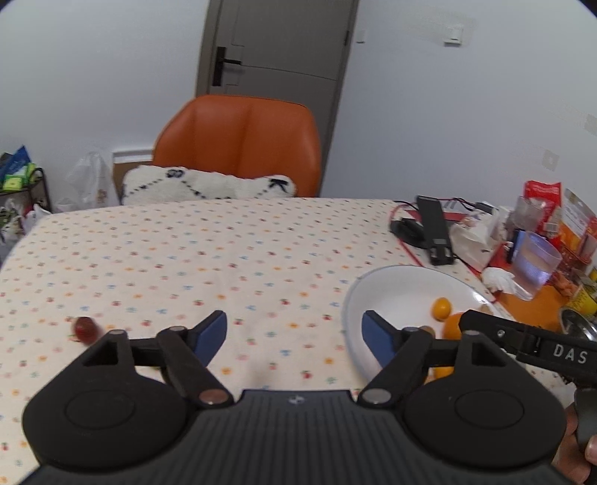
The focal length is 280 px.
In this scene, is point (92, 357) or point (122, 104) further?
point (122, 104)

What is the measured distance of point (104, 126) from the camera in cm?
118.0

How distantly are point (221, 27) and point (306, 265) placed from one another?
149.7cm

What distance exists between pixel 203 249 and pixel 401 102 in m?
1.197

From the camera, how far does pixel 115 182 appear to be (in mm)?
1308

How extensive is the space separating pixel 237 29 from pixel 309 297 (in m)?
1.547

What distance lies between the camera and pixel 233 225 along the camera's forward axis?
1.285 feet

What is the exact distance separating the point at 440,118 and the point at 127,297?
1.163 m

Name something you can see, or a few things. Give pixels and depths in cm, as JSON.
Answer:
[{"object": "white plate", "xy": [377, 291], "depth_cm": 27.6}, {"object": "flowered tablecloth", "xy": [187, 254], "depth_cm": 32.1}, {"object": "small red fruit", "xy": [83, 329], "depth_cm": 17.9}]

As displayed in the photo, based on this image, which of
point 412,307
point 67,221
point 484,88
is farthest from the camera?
point 484,88

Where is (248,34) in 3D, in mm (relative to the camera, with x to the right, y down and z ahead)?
(-261, -1185, 1177)

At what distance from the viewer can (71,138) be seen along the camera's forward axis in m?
1.117

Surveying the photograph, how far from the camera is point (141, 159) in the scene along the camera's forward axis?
1329 mm

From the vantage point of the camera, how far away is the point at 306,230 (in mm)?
415

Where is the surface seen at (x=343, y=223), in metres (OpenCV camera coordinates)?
(0.078, -0.043, 0.451)

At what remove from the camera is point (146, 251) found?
12.22 inches

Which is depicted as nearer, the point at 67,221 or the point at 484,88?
the point at 67,221

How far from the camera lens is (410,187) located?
114.1 cm
